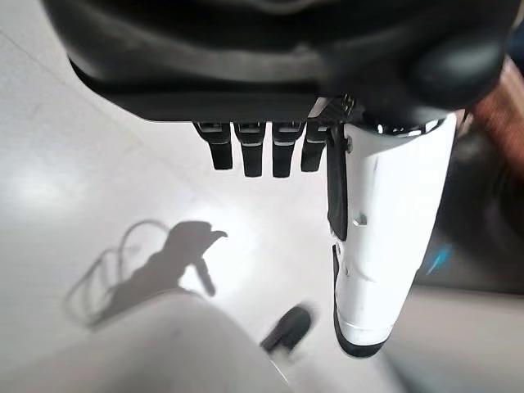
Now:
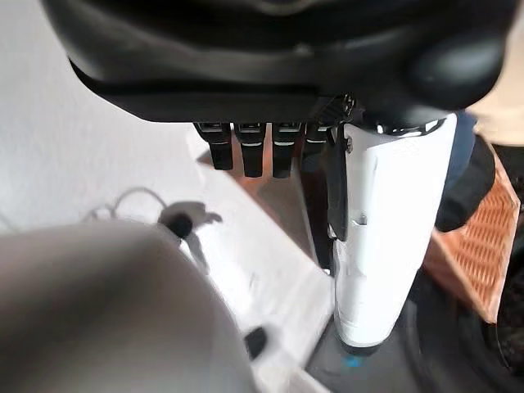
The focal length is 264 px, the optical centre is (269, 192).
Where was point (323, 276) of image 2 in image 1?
hidden
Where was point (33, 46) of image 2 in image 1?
out of view
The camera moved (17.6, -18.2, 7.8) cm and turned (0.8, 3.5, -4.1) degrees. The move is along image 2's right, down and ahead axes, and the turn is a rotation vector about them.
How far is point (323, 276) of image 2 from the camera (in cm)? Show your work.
Match in image 1: hidden, so can't triangulate
Depth by eye ≈ 67.3 cm
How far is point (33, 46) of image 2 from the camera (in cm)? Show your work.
Match in image 1: out of view, so can't triangulate
Depth by eye ≈ 54.2 cm
